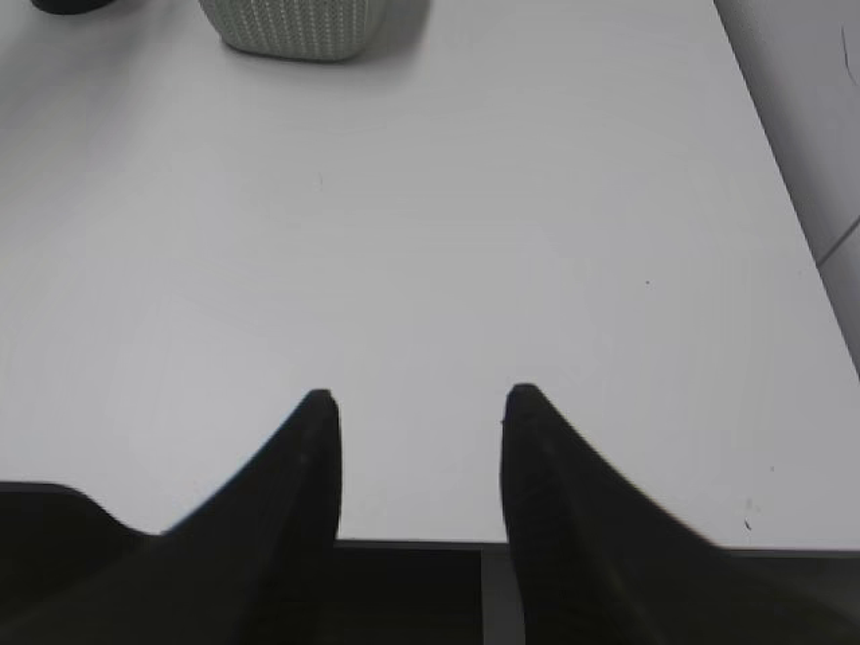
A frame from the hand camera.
- Should the end effector go left or right so it's aligned with the pen holder near 305,30? Format: JSON
- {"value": "left"}
- would 60 centimetres of forward travel leave the gripper short of the pen holder near 305,30
Format: JSON
- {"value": false}
- Homework: in the wrist camera image, how far above or below the gripper axis is the pen holder near 305,30 in cm? Format: JSON Count down as positive.
- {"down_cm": -5.1}
